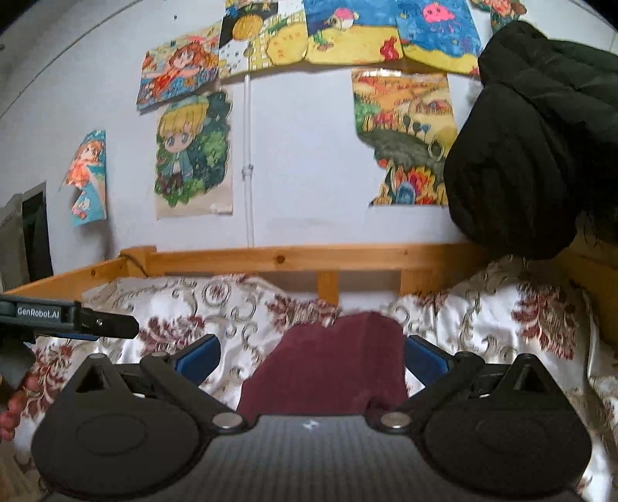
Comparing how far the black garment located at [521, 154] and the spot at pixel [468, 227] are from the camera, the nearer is the black garment located at [521, 154].
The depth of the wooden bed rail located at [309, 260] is 0.662m.
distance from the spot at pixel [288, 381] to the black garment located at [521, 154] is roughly 0.493m
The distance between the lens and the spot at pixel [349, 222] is 0.701m.
